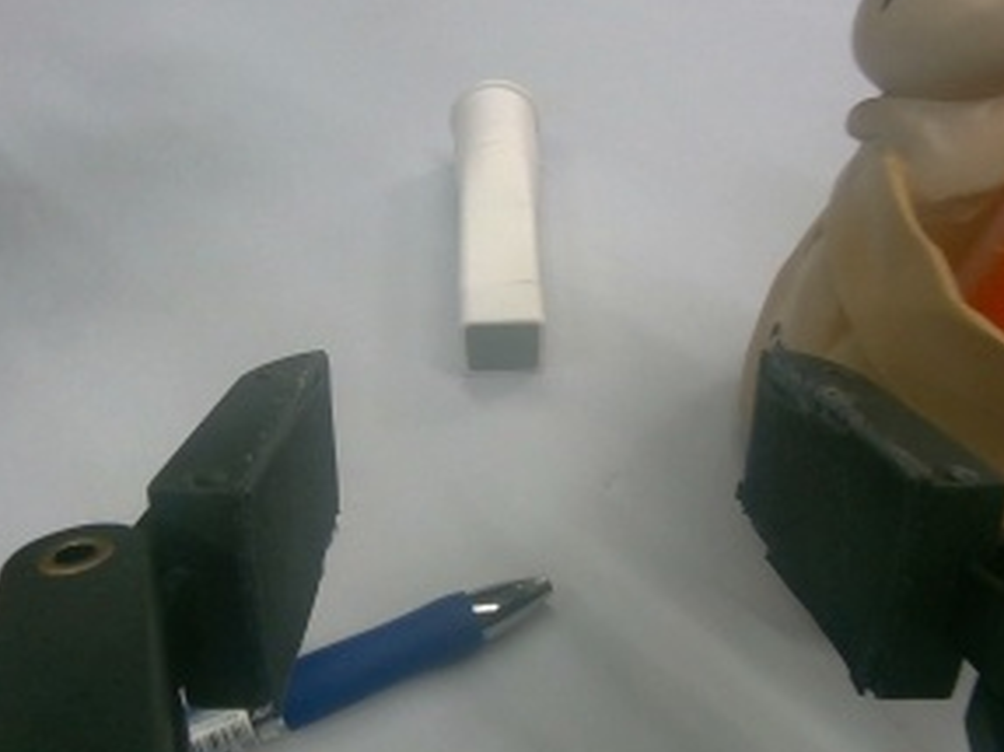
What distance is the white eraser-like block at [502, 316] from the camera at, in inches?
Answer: 6.7
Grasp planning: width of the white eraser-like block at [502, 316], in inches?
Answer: 0.7
